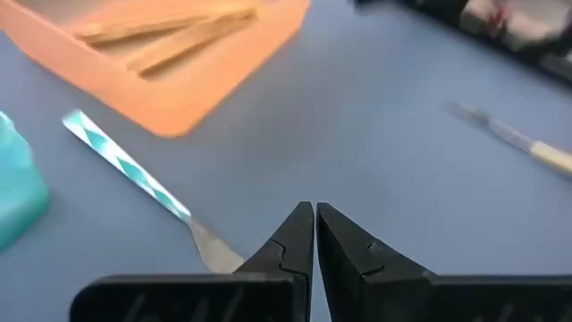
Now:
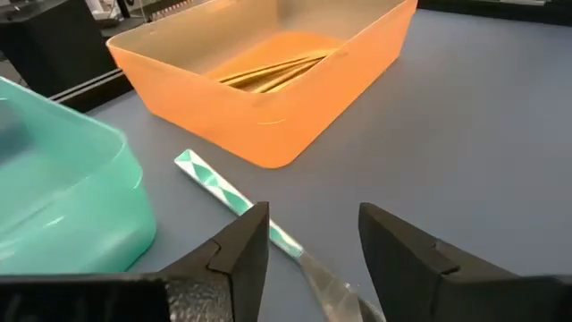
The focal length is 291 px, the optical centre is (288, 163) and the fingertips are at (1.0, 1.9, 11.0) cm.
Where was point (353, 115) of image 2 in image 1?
[248, 88]
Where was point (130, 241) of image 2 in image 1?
[22, 208]
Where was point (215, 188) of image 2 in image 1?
[110, 155]
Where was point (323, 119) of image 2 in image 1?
[217, 93]
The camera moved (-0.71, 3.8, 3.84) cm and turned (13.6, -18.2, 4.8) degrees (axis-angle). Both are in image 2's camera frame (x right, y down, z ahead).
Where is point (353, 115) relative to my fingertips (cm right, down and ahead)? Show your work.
In image 1: (248, 88)
Lens distortion: small
Corrected for the turn = (248, 88) rotated by (-13.6, 18.2, -4.8) degrees = (338, 159)
Disparity in y = 159 - 115 = 44 px
Pixels from centre = 159 - 163 = -4 px
Depth = (focal length × move down - pixels from centre × move ahead) / disparity = (291 × 3.8 - (-4) × 3.84) / 44 = (1105.8 - (-15.36)) / 44 = 1121.16 / 44 = 25.5 cm
Right of the camera = (x - centre x) × depth / focal length = (353 - 288) × 25.5 / 291 = 5.7 cm
Down from the camera = (y - centre y) × depth / focal length = (115 - 163) × 25.5 / 291 = -4.2 cm
From the fingertips = (right, down, depth) - fingertips = (5.7, -4.2, 25.5) - (1.0, 1.9, 11.0) = (4.7, -6.1, 14.5) cm
Between the fingers? no
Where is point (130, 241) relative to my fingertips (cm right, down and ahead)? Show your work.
In image 1: (22, 208)
Lens distortion: small
Corrected for the turn = (22, 208) rotated by (-13.6, 18.2, -4.8) degrees = (152, 283)
Disparity in y = 283 - 241 = 42 px
Pixels from centre = 283 - 163 = 120 px
Depth = (focal length × move down - pixels from centre × move ahead) / disparity = (291 × 3.8 - 120 × 3.84) / 42 = (1105.8 - 460.8) / 42 = 645 / 42 = 15.4 cm
Right of the camera ≈ -8.5 cm
Down from the camera ≈ 4.2 cm
From the fingertips = (right, down, depth) - fingertips = (-8.5, 4.2, 15.4) - (1.0, 1.9, 11.0) = (-9.5, 2.3, 4.4) cm
Between the fingers? no
